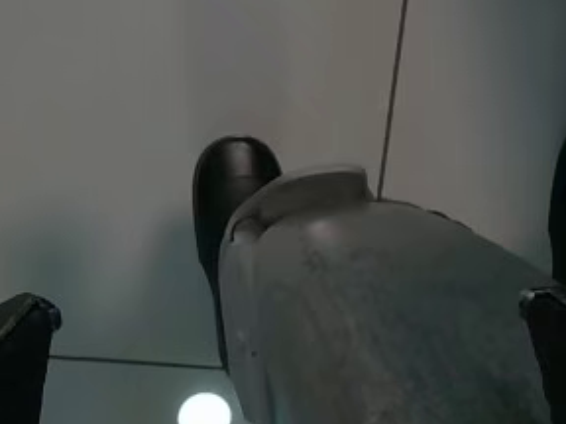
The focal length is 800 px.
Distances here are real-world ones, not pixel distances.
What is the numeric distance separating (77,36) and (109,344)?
0.759ft

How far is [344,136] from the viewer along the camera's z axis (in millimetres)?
601

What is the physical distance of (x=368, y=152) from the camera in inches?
23.86

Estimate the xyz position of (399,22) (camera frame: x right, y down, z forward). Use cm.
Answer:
(8.4, -13.8, 59.3)

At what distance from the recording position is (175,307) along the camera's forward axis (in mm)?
606

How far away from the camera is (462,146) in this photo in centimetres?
60.6

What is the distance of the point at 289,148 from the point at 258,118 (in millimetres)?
32

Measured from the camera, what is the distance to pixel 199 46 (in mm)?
577

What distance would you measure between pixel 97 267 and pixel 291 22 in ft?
0.758

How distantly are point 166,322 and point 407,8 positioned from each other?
0.292m

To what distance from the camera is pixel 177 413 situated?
0.627m

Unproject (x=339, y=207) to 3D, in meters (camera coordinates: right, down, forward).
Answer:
(0.020, -0.002, 0.289)

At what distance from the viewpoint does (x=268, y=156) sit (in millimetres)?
578

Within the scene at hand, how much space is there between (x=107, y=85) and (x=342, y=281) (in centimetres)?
43.2

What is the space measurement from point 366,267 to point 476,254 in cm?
2.7

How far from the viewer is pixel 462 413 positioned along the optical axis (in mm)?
124

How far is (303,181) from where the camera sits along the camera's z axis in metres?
0.329

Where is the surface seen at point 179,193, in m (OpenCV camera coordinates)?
(-0.077, -0.014, 0.590)
